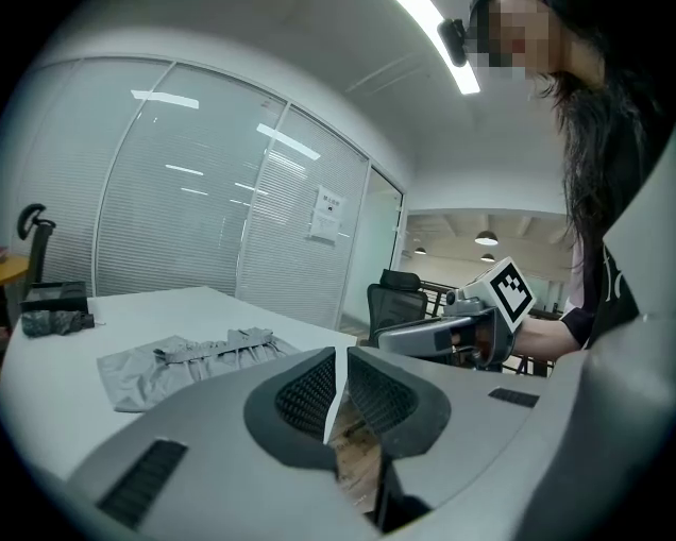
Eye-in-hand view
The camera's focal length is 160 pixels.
The spot at <467, 274> lies at roughly 330.8 centimetres from the camera.
Checking the spot at <242, 208> against the spot at <466, 166>, the one with less depth is the spot at <242, 208>.
In the real scene, the spot at <396, 305> and the spot at <242, 208> are separated by 136.9 centimetres, point to point.
